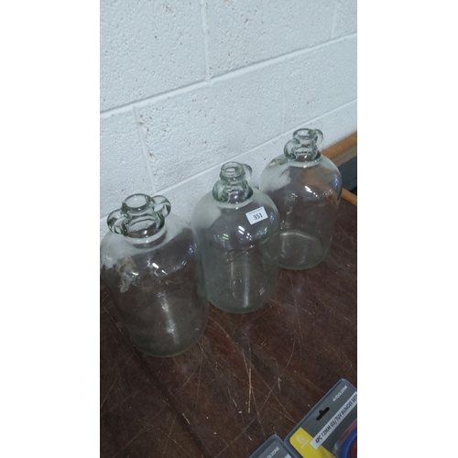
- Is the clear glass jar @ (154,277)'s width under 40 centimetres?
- Yes
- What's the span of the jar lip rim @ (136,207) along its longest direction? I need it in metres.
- Around 0.044 metres
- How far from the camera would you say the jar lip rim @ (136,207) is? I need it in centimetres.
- Around 72.5 centimetres
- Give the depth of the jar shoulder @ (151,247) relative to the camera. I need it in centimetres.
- Around 78.3 centimetres
